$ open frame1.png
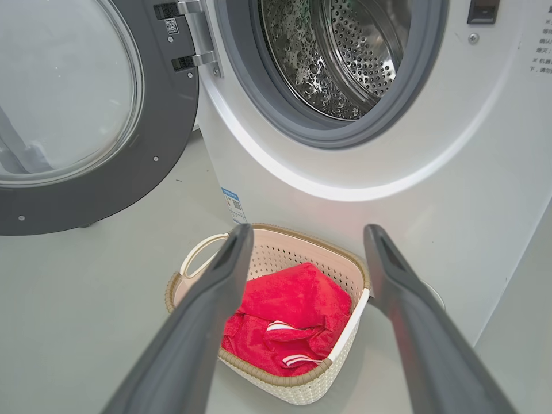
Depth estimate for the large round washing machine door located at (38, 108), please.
approx. 0.372m

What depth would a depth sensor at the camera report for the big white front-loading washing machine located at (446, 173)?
approx. 0.287m

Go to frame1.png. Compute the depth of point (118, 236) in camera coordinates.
approx. 0.838m

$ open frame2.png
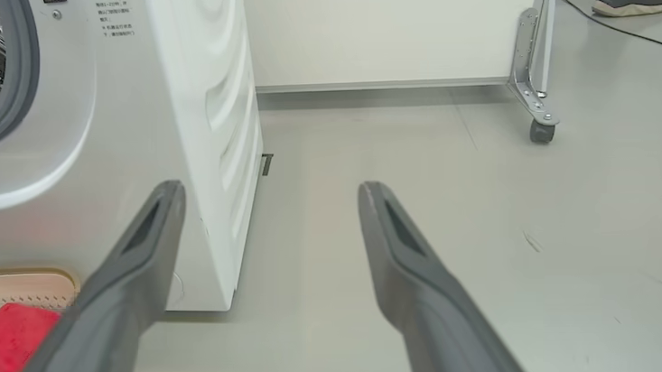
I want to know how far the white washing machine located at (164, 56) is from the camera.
approx. 0.383m

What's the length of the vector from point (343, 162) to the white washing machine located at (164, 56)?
approx. 0.593m

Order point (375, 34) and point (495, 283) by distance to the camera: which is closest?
point (495, 283)

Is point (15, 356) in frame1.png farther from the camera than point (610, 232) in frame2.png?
nope

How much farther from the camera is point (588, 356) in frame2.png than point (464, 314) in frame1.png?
0.215m

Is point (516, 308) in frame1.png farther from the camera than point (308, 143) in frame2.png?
nope

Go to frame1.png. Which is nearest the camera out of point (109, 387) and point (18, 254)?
point (109, 387)

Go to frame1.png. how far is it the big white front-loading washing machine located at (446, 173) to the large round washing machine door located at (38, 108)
approx. 0.490m

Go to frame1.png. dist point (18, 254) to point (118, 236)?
approx. 0.285m

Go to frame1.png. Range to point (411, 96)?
approx. 0.295m

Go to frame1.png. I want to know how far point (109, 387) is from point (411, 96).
approx. 0.617m

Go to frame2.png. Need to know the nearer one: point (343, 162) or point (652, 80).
point (343, 162)

